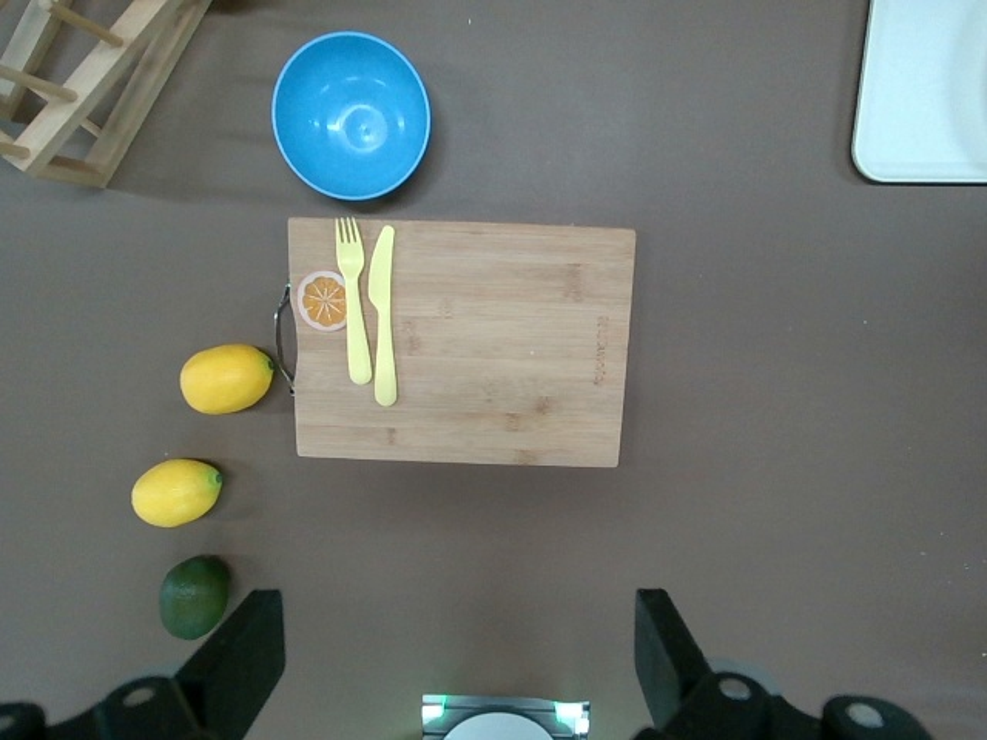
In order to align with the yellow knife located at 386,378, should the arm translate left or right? Left, I think.
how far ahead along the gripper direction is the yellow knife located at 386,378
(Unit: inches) It's 16.9 in.
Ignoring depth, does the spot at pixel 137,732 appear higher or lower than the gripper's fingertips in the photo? In the photo, the spot at pixel 137,732 appears lower than the gripper's fingertips.
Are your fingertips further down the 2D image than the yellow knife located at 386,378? Yes.
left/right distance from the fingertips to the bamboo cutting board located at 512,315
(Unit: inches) Close to 0.9 in to the right.
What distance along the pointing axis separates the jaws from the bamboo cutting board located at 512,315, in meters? That'd be 0.425 m.
